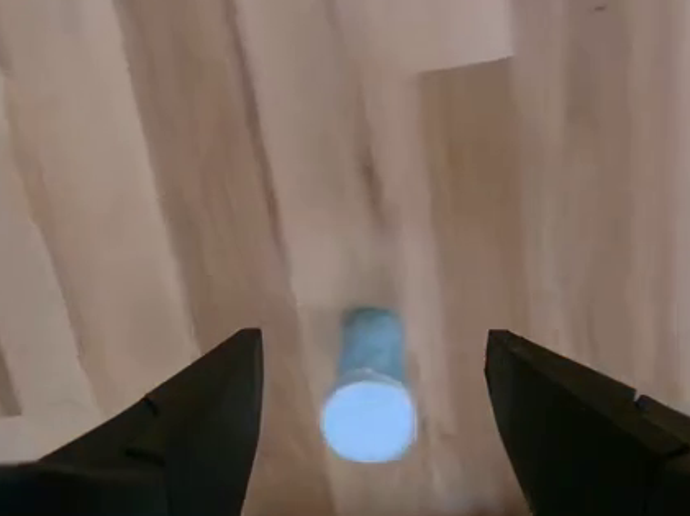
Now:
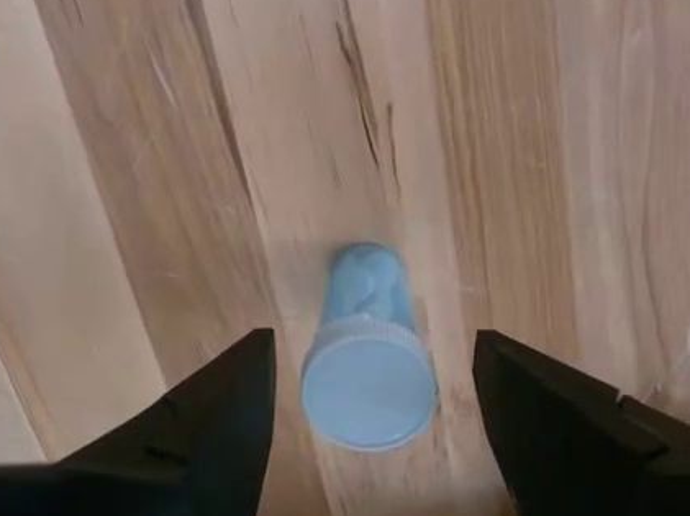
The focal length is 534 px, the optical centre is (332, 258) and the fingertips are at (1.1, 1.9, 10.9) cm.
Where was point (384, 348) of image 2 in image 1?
[383, 390]
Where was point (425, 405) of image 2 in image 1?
[414, 435]
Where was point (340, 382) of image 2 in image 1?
[349, 414]
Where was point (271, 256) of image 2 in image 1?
[301, 316]
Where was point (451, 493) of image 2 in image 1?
[436, 508]
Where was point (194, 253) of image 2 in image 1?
[242, 310]
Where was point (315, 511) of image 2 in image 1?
out of view
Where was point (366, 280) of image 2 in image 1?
[372, 338]
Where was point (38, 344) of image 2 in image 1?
[116, 370]
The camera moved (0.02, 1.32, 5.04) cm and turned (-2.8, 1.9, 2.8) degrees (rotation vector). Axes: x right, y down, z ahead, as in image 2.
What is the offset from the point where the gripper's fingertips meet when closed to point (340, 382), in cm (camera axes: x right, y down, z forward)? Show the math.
Match in image 1: (349, 414)
Lens distortion: small
Without the rotation = (349, 414) rotated by (2.8, -1.9, -2.8) degrees = (338, 385)
Parallax in y = 385 − 382 = 3 px, too small to triangulate
Depth by eye ≈ 10.2 cm
Right of the camera = (x − centre x) × depth ÷ focal length = (340 − 332) × 10.2 ÷ 534 = 0.2 cm
Down from the camera = (y − centre y) × depth ÷ focal length = (382 − 258) × 10.2 ÷ 534 = 2.4 cm
From the fingertips = (right, down, depth) − fingertips = (0.2, 2.4, 10.2) − (1.1, 1.9, 10.9) = (-0.9, 0.5, -0.7) cm
Between the fingers? yes
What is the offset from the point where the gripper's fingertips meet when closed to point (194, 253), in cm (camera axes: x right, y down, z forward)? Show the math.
Match in image 1: (242, 310)
Lens distortion: small
Without the rotation = (242, 310) rotated by (2.8, -1.9, -2.8) degrees = (226, 289)
Parallax in y = 289 − 253 = 36 px
Pixels from centre = 289 − 258 = 31 px
Depth = (focal length × move down − pixels from centre × move ahead) ÷ parallax = (534 × 1.32 − 31 × 5.04) ÷ 36 = (704.88 − 156.24) ÷ 36 = 548.64 ÷ 36 = 15.2 cm
Right of the camera = (x − centre x) × depth ÷ focal length = (194 − 332) × 15.2 ÷ 534 = -3.9 cm
Down from the camera = (y − centre y) × depth ÷ focal length = (253 − 258) × 15.2 ÷ 534 = -0.1 cm
From the fingertips = (right, down, depth) − fingertips = (-3.9, -0.1, 15.2) − (1.1, 1.9, 10.9) = (-5.0, -2.0, 4.3) cm
Between the fingers? no
